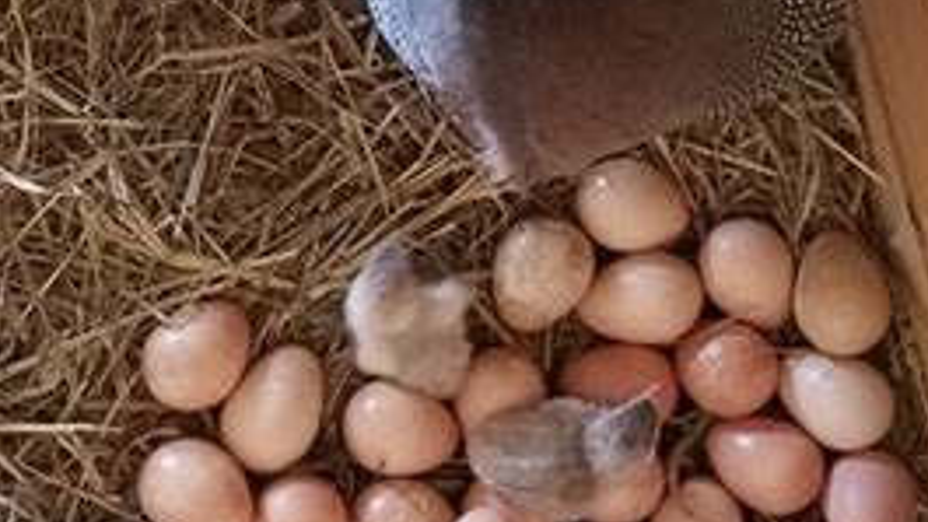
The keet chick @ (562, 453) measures 0.05 m across.
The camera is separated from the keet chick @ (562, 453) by 1.40 m.
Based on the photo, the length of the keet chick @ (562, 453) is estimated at 0.07 m.
